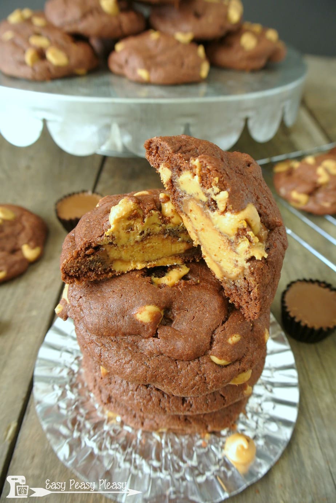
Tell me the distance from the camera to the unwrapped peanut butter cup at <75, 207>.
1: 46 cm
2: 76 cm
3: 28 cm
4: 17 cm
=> 3
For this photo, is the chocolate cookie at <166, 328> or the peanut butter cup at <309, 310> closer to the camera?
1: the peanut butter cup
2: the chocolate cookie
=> 2
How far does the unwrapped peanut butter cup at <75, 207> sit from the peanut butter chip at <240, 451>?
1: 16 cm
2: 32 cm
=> 1
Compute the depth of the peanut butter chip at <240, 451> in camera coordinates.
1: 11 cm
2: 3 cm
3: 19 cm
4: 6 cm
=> 3
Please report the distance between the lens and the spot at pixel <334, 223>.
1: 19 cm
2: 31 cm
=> 2
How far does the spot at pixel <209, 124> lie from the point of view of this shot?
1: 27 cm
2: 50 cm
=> 1
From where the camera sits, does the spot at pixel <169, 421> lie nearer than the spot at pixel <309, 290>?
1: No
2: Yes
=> 2
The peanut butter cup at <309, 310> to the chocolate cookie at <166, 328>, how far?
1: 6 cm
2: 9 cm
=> 2
